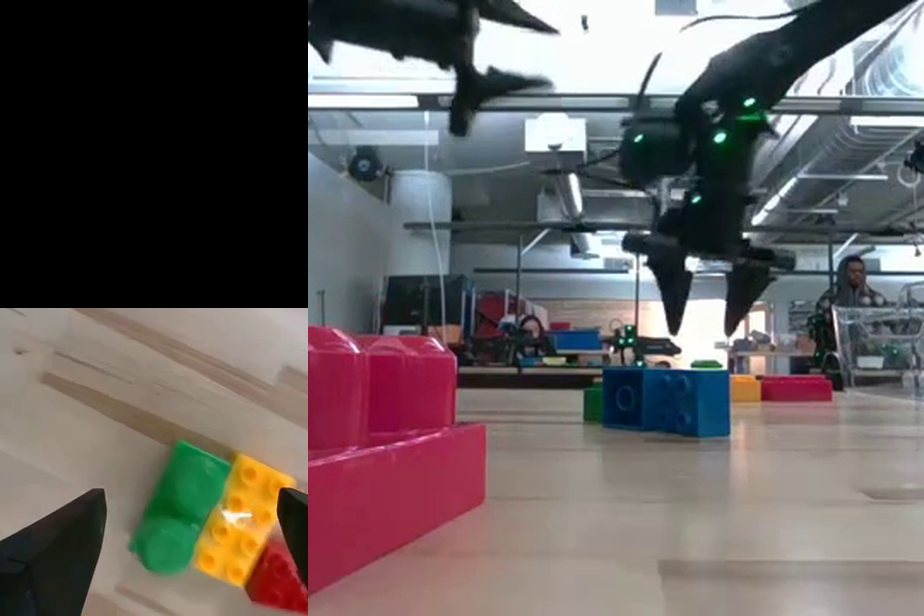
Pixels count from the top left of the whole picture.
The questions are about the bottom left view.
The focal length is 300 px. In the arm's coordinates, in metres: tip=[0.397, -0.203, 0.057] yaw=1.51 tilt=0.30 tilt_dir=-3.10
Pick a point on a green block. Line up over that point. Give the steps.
Green block: pixel (176, 517)
Spot straight below the gripper: (192, 486)
Offset right in the picture ≈ -0.007 m
Offset up in the picture ≈ -0.015 m
Picture right, in the arm's axes = (cos(yaw), sin(yaw)) = (cos(1.51), sin(1.51)) = (0.061, 0.998)
Picture up, in the arm's axes = (-sin(yaw), cos(yaw)) = (-0.998, 0.061)
Move = offset right × picture right + offset up × picture up = -0.007 × (0.061, 0.998) + (-0.015) × (-0.998, 0.061) = (0.015, -0.008) m
Target = tip + move = (0.397, -0.203) + (0.015, -0.008) = (0.412, -0.211) m
Length of the move = √(0.015² + (-0.008)²) = 0.017 m
Lined up before the move (within 0.02 m)? 0.017 < 0.02, so yes
